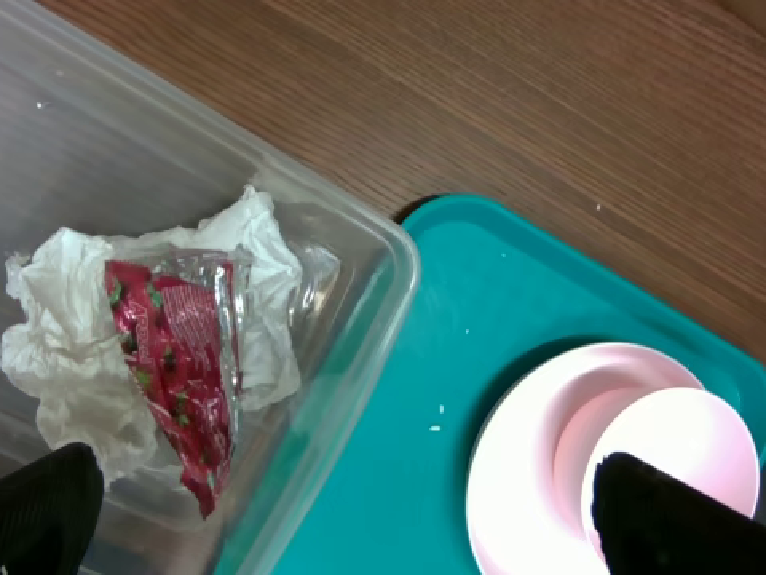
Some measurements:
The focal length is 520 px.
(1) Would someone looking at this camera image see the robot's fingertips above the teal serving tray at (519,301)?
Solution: No.
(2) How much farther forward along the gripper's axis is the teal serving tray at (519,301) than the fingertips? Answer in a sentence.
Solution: The remaining forward travel before the fingers are even with the teal serving tray is 22.2 cm.
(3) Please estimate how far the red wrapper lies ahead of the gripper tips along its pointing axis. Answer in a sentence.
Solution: Along where the gripper points, the separation between its tips and the red wrapper is 14.0 cm.
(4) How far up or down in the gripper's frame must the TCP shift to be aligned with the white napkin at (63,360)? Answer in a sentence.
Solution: The TCP, moving up or down in the gripper frame to center on the white napkin at (63,360), needs to go 6.7 cm down.
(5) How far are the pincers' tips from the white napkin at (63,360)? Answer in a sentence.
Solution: The Euclidean distance from the gripper fingertips to the white napkin is 20.4 cm.
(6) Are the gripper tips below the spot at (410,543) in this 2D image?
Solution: No.
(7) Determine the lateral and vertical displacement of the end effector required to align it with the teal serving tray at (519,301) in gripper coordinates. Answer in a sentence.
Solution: In the gripper's own frame, pointing the fingers straight at the teal serving tray at (519,301) calls for a shift of 10.8 cm to the right and 7.9 cm down.
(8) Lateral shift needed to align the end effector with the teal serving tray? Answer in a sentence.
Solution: Centering the tool tip on the teal serving tray calls for a sideways translation of 10.8 cm to the right.
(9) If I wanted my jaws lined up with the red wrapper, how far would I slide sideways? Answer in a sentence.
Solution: In the left-right direction, the red wrapper is displaced from the claw by 7.9 cm to the left.
